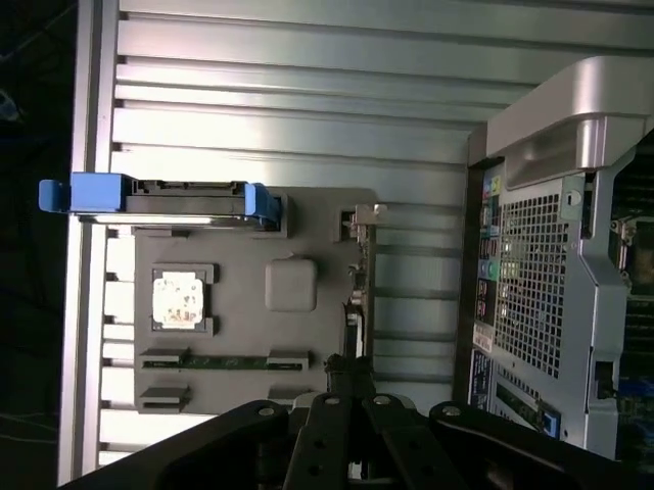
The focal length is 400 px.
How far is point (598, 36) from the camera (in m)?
0.369
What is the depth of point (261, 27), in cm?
36.8
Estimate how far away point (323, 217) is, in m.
0.365
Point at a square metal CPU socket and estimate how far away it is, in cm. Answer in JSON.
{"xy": [180, 285], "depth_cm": 34.9}
